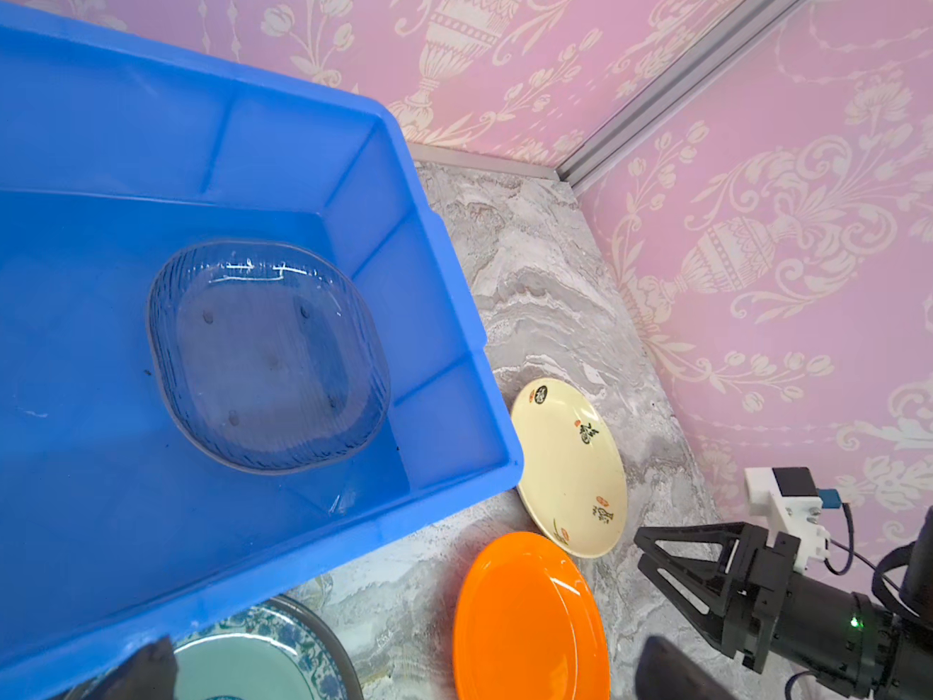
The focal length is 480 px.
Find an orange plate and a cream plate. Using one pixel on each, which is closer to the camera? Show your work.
Orange plate: at (531, 655), depth ≈ 34.7 cm
Cream plate: at (574, 489), depth ≈ 43.9 cm
Comparison: 34.7 < 43.9
Closer: orange plate
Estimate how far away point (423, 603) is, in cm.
31.7
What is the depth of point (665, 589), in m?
0.408
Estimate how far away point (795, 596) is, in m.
0.324
